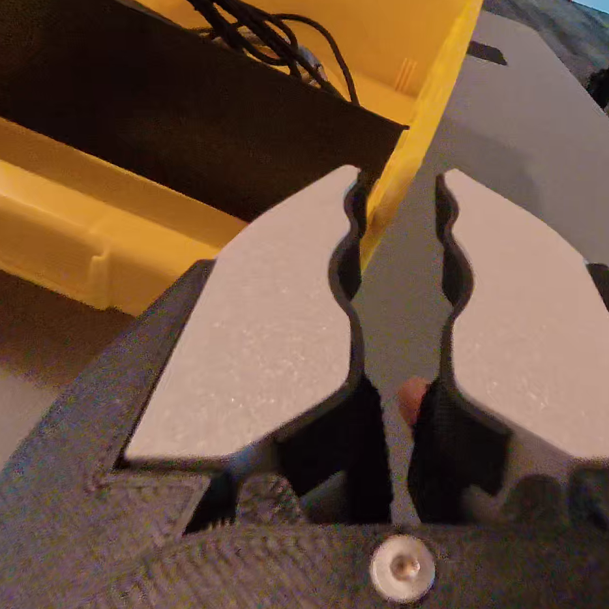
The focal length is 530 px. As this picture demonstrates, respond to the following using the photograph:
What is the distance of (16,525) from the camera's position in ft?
0.226

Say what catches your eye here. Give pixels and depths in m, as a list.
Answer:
- divider (115, 68): 0.201 m

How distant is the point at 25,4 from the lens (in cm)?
19.6

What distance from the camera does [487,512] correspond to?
0.520 ft

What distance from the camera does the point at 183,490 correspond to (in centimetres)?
6.9

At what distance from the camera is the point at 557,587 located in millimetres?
51

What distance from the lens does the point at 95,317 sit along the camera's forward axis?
194 mm

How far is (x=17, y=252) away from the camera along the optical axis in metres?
0.162
